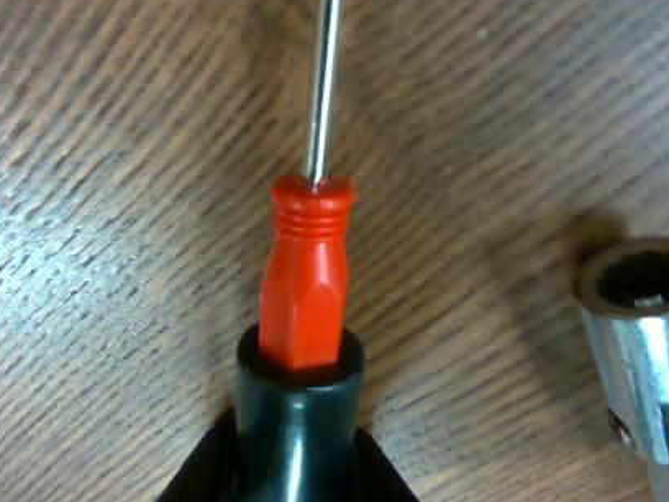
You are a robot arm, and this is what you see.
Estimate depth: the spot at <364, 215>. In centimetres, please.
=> Close to 7.7 cm.
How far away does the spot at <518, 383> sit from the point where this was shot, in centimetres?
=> That's 9.2 cm.
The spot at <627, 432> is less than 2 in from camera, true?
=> no
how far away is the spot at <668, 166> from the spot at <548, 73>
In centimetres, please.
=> Roughly 2.2 cm in a straight line.
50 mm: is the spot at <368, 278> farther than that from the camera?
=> yes
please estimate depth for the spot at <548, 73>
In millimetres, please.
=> I'd say 70 mm.
